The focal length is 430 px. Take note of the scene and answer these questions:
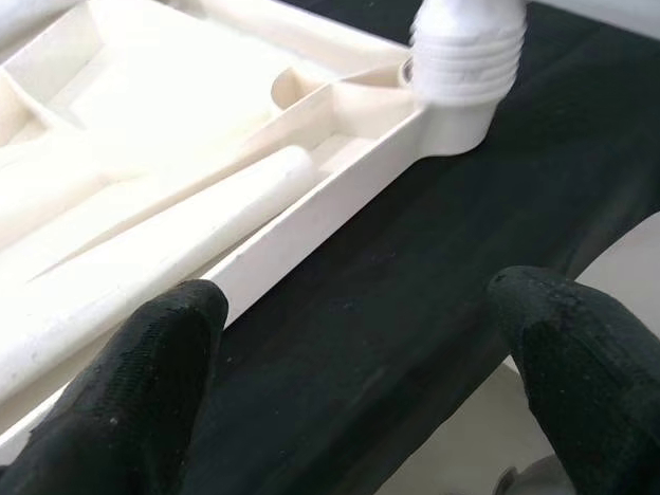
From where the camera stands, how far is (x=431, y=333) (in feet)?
0.600

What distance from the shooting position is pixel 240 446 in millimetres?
162

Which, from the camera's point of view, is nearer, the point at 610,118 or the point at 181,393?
the point at 181,393

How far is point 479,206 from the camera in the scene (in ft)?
0.717

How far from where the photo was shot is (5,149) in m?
0.225

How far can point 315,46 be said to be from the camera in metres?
0.298

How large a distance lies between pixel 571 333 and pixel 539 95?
0.247 metres

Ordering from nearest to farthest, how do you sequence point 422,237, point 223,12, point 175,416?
point 175,416
point 422,237
point 223,12

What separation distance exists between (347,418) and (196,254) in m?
0.087

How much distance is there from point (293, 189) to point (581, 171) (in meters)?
0.157

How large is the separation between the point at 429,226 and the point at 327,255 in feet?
0.173

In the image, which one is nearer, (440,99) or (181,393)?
(181,393)

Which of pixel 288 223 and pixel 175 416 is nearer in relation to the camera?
pixel 175 416

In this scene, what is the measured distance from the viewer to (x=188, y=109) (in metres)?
0.255

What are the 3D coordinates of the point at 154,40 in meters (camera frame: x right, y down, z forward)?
(-0.126, -0.150, 0.312)

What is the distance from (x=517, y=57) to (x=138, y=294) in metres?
0.209

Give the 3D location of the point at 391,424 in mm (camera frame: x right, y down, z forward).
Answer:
(24, 69, 168)

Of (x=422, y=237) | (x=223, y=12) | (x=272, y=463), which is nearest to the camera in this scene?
(x=272, y=463)

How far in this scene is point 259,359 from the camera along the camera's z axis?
7.11 inches

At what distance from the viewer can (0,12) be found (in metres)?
0.283

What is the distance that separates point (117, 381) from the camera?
0.063m

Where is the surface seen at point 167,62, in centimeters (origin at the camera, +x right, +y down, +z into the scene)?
(-11.0, -12.6, 29.4)

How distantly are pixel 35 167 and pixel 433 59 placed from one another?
0.685 ft
